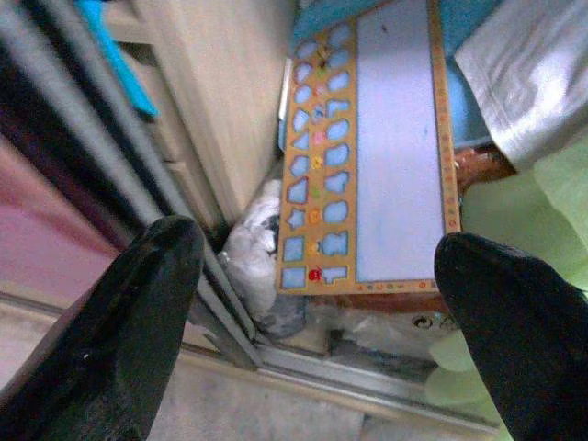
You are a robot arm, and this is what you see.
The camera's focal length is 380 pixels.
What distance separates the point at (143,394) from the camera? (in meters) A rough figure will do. 0.07 meters
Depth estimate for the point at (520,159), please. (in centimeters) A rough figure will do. 35 centimeters
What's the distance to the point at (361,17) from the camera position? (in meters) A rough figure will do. 0.47 meters
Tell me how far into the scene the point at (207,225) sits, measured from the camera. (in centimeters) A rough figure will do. 47 centimeters
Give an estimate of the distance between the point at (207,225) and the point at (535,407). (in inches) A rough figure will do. 17 inches
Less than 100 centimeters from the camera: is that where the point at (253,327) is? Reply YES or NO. YES
